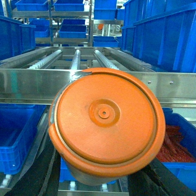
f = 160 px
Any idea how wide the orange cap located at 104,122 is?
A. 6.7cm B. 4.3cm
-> B
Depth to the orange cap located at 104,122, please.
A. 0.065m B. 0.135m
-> A
